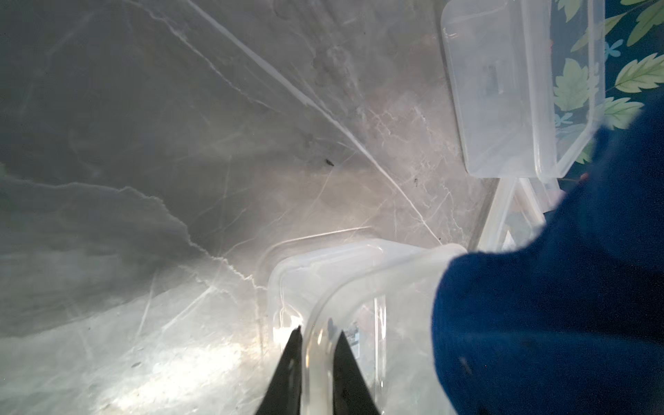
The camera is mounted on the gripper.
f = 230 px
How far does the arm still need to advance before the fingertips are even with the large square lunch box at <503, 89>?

About 5.9 in.

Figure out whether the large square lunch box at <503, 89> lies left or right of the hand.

Right.

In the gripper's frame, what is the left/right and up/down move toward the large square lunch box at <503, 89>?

Right: 5.9 in / up: 3.3 in.

